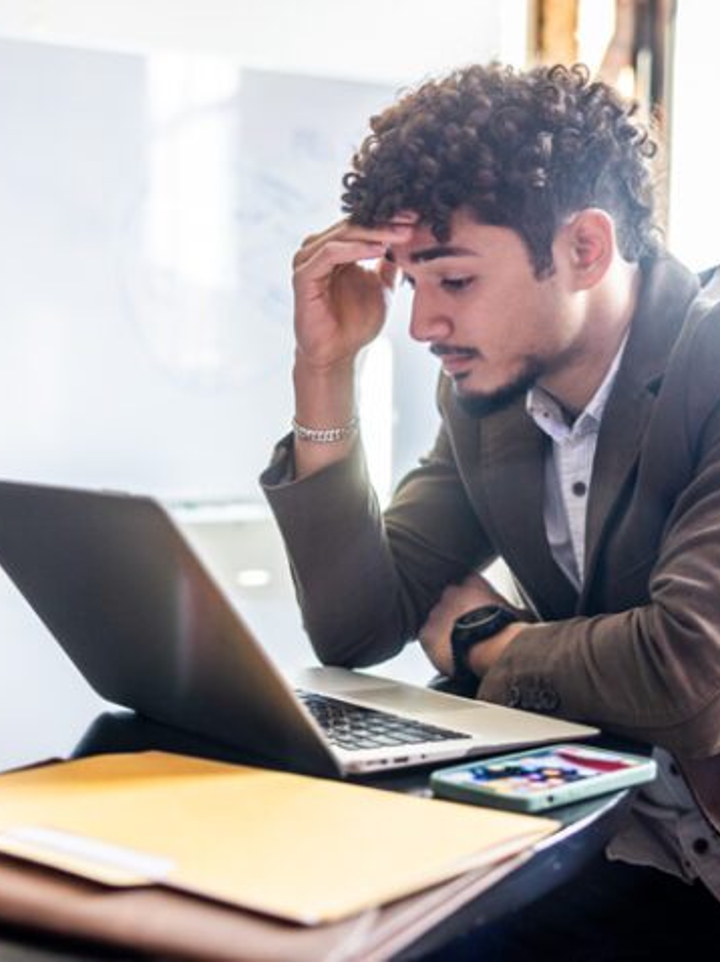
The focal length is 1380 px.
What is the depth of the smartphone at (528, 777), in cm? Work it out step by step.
Opposite edges: (444, 799), (648, 756)
True size parallel to the image plane ≈ 10.7 cm
Size in pixels = √((648 - 444)² + (799 - 756)²) = 208 px
Distance = focal length × true size / size in pixels = 1380 × 10.7 / 208 = 71.0 cm
